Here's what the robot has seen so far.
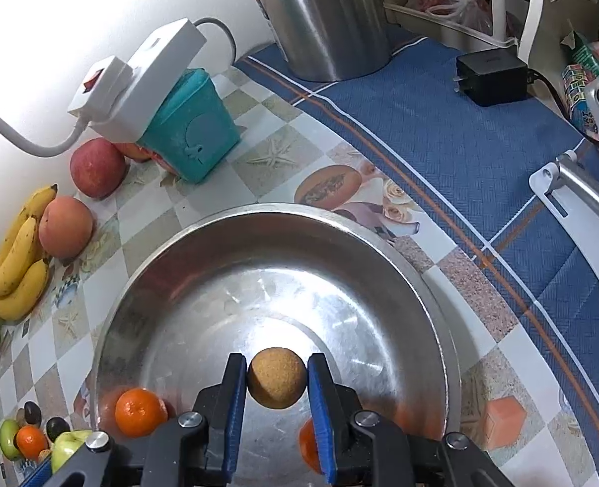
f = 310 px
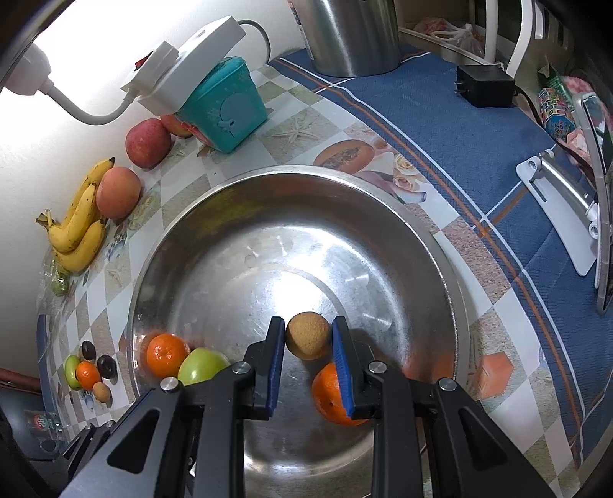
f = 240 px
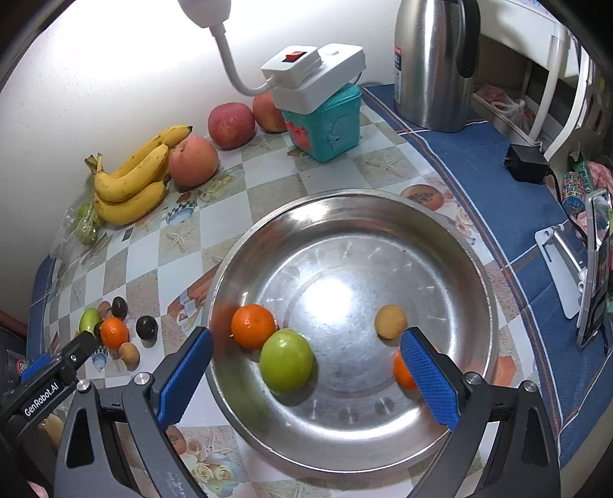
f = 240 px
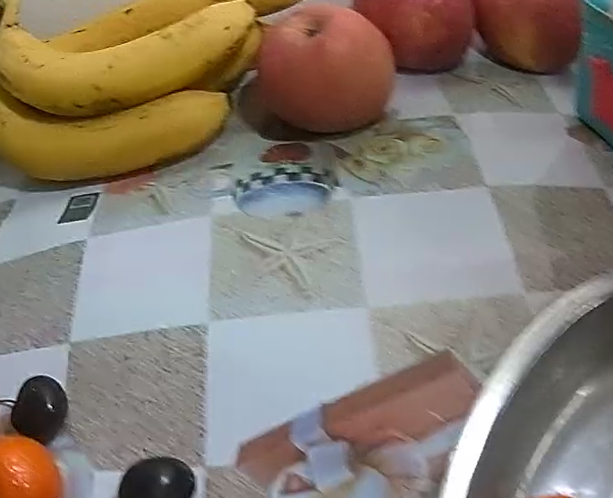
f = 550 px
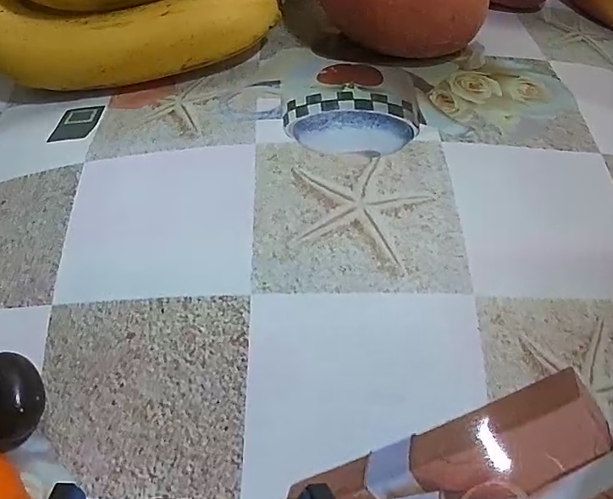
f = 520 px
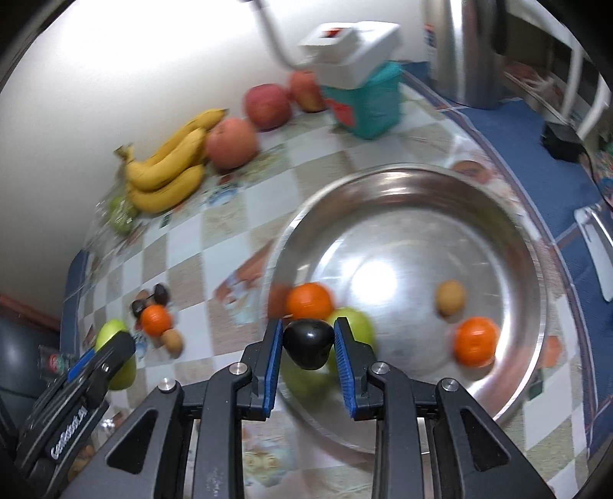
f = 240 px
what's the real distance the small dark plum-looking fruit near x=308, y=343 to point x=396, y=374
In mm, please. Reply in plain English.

Close to 48 mm.

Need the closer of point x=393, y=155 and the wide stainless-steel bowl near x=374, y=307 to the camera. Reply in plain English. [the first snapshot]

The wide stainless-steel bowl near x=374, y=307 is the nearer one.

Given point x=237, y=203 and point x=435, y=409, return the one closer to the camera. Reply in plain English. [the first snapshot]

Point x=435, y=409 is the nearer one.

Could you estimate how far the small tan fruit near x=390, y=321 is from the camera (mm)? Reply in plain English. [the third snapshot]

Depth: 162 mm.

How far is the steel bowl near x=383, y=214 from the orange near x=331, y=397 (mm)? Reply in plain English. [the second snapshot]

Estimated: 100 mm.

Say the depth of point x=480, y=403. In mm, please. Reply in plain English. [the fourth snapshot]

159 mm.

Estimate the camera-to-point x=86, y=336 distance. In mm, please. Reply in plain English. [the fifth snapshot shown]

149 mm.

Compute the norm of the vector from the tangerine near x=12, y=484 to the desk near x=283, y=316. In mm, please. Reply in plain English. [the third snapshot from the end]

About 125 mm.

